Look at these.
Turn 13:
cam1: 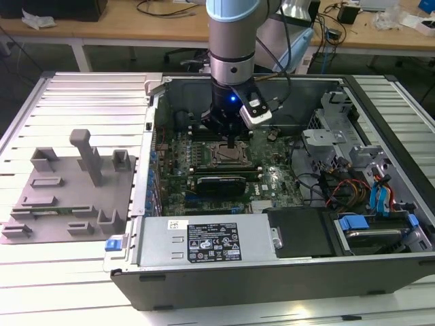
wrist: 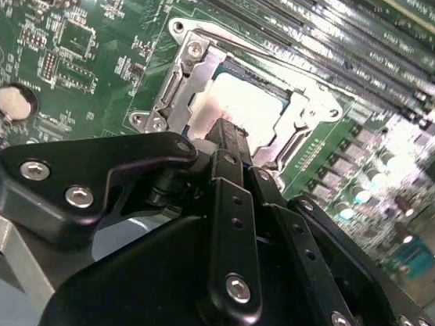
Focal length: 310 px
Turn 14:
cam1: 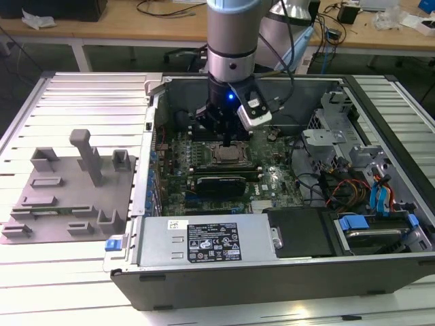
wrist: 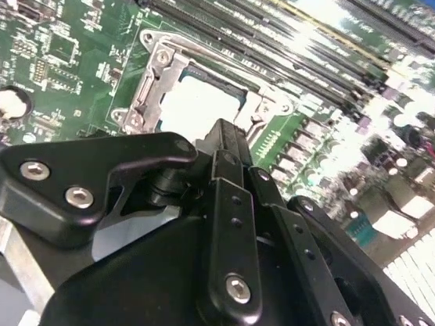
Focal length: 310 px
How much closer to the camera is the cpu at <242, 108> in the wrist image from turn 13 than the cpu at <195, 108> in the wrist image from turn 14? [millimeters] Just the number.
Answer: 29
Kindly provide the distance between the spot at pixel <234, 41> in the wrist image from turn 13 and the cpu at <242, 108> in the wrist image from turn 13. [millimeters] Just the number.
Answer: 34
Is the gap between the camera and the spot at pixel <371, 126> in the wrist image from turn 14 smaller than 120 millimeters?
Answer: no
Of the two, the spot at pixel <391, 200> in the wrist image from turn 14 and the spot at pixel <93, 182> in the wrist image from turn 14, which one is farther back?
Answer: spot at pixel <391, 200> in the wrist image from turn 14
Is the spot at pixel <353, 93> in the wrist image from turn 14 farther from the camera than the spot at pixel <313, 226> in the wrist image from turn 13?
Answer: yes
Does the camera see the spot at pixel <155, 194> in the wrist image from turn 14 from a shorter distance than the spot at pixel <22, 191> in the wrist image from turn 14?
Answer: no
